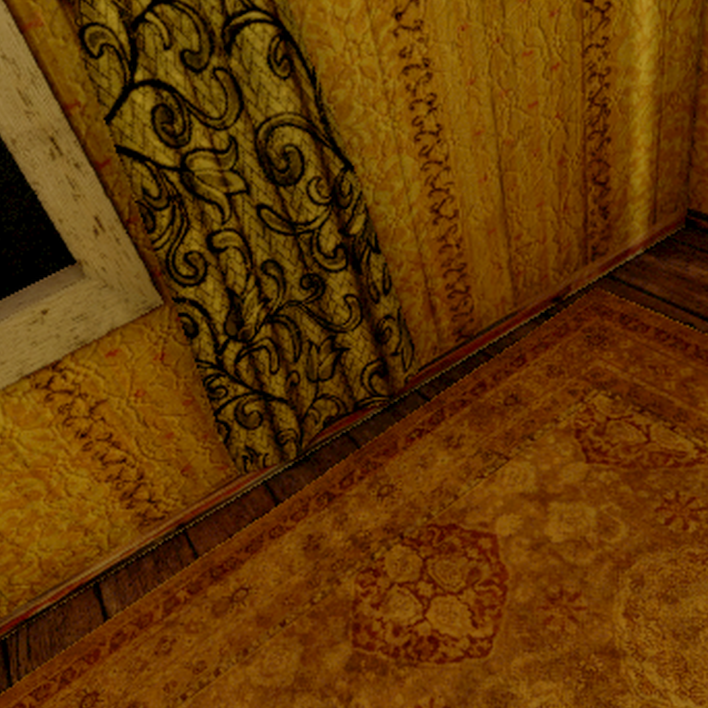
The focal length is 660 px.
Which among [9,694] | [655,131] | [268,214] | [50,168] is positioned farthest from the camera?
[655,131]

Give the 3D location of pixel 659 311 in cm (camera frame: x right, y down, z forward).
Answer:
(83, -11, 185)

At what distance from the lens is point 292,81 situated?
120 cm

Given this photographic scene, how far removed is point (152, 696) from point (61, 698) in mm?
220

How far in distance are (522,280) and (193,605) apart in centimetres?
121

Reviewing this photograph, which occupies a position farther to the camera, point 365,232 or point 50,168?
point 365,232

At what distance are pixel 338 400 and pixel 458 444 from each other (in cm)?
32

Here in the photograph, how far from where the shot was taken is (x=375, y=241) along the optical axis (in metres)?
1.45

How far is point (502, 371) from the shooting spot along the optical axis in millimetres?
1800

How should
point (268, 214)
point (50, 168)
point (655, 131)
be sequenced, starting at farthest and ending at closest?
point (655, 131)
point (268, 214)
point (50, 168)

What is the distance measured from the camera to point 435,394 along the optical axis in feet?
5.97

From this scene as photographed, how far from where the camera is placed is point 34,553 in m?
1.47

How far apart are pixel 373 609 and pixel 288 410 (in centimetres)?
47

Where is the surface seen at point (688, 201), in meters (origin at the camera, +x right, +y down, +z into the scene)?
(1.01, -0.45, 2.08)

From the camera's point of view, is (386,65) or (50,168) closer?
(50,168)

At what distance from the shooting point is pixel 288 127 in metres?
1.22

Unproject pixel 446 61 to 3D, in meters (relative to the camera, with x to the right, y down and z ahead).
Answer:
(0.19, -0.61, 1.46)

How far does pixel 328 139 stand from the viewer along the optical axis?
1287 millimetres

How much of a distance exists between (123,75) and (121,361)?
565 mm

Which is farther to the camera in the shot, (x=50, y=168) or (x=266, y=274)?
(x=266, y=274)

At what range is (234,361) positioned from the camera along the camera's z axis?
138 cm

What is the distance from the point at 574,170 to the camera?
70.5 inches

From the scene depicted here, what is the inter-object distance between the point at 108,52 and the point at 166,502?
100cm
